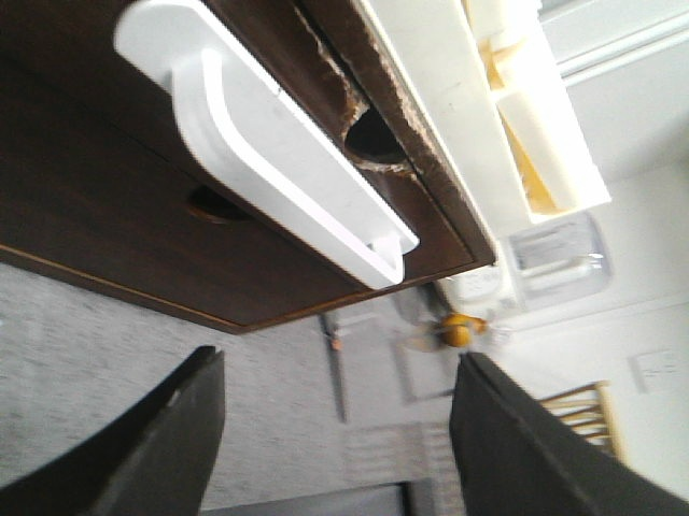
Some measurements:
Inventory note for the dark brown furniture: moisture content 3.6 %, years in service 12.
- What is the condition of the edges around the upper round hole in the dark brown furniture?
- The edges around the upper hole are chipped and worn, exposing lighter material.
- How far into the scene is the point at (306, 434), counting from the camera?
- 47.4cm
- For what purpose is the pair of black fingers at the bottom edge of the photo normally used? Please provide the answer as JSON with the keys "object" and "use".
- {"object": "gripper fingers", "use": "grasping and holding objects"}
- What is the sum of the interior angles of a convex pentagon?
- 540 degrees
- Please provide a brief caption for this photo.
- Gripper facing dark furniture with white attachment
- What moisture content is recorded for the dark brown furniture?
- The recorded moisture content of the dark brown furniture is 3.6 %.
